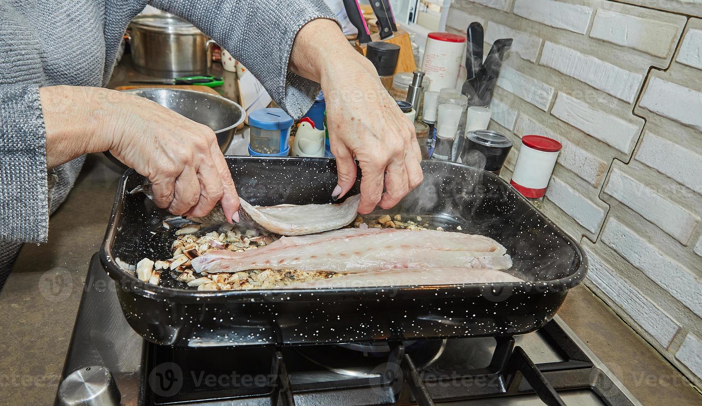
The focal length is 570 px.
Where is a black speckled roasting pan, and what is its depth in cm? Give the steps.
Location: (349, 304)
Endpoints: (111, 276), (584, 259)
Size in the image = sqrt((584 - 111)**2 + (276 - 259)**2) = 473 px
Actual size ~ 38.5 cm
Distance = focal length * actual size / size in the image = 570 * 38.5 / 473 = 46.4 cm
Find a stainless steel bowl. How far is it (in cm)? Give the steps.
Location: (197, 110)
Endpoints: (122, 90), (243, 120)
Size in the image = sqrt((243 - 122)**2 + (120 - 90)**2) = 125 px
Actual size ~ 17.0 cm
Distance = focal length * actual size / size in the image = 570 * 17.0 / 125 = 77.5 cm
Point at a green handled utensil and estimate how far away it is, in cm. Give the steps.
Location: (187, 80)
Endpoints: (131, 80), (223, 80)
Size in the image = 223 - 131 = 92 px
Actual size ~ 17.0 cm
Distance = focal length * actual size / size in the image = 570 * 17.0 / 92 = 105.3 cm
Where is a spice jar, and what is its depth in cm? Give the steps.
Location: (535, 166)
Endpoints: (527, 198), (543, 136)
Size in the image = sqrt((543 - 527)**2 + (198 - 136)**2) = 64 px
Actual size ~ 7.6 cm
Distance = focal length * actual size / size in the image = 570 * 7.6 / 64 = 67.7 cm
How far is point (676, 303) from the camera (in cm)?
55.9
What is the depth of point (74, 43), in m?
0.585
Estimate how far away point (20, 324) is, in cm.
50.5
